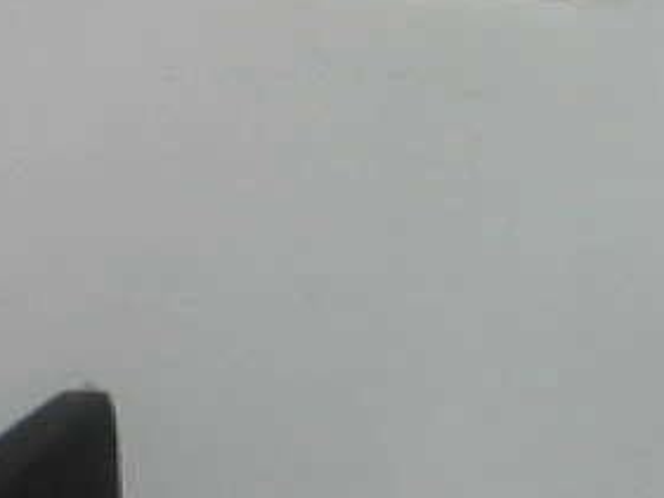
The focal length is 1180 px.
Question: Need depth of pixel (34,227) from the camera. A rough figure will do.
Answer: 392mm

Question: Find the distance between pixel (353,218) and the camera. A rough figure will do.
Answer: 387mm

Question: Estimate how far from the lens pixel (556,201) is. A rough figure will do.
Answer: 385mm

